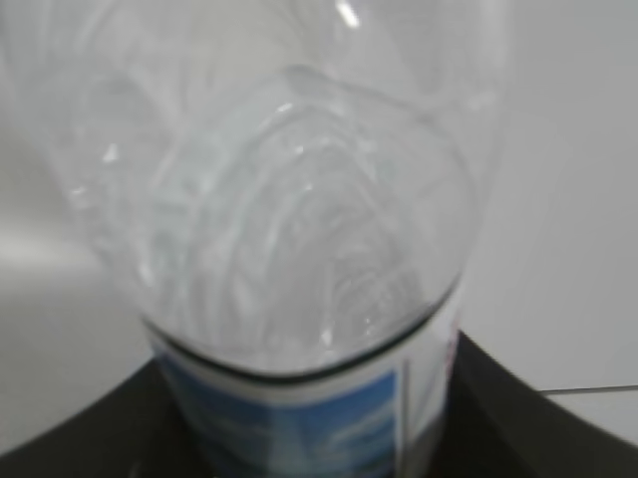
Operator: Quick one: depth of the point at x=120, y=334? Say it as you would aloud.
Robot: Twenty centimetres
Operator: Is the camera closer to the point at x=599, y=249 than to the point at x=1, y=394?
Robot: No
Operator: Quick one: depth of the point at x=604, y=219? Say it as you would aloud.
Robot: Thirty centimetres
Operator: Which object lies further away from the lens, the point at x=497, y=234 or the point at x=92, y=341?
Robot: The point at x=497, y=234
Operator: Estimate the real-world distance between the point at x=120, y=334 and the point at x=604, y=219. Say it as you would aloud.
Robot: Twenty-eight centimetres
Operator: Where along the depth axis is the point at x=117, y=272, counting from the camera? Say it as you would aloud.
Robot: Twenty-one centimetres
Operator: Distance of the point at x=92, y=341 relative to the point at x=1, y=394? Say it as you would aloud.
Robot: Four centimetres
